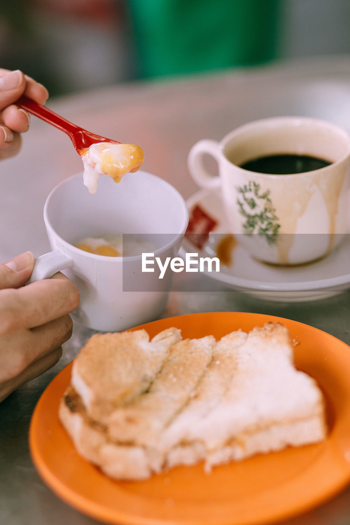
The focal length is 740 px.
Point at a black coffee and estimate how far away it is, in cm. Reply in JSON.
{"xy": [284, 164], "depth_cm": 48.4}
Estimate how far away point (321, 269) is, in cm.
45.8
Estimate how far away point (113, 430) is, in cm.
32.9
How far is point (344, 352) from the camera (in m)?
0.371
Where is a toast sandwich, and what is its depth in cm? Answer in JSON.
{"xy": [187, 400], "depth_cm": 34.5}
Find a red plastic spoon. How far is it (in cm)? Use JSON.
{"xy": [63, 124], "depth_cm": 43.9}
